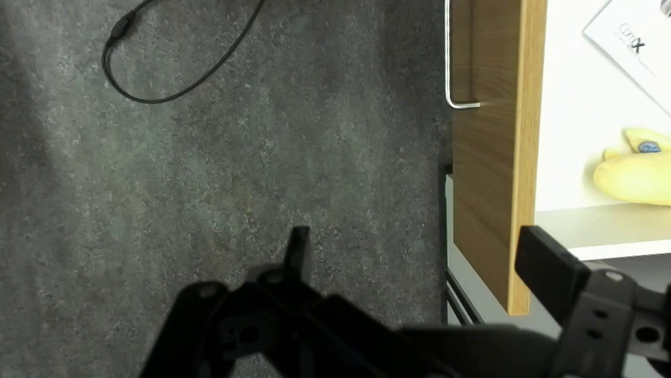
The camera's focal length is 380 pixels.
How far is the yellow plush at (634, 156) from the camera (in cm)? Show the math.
Real size ≈ 7.7 cm
Opposite edges: (630, 201), (637, 129)
Size in pixels = √((637 − 630)² + (201 − 129)²) = 72 px
Distance from the camera = focal length × real size ÷ size in pixels = 380 × 7.7 ÷ 72 = 40.6 cm
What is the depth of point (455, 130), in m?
0.42
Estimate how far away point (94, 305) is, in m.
1.28
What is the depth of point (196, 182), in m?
1.15
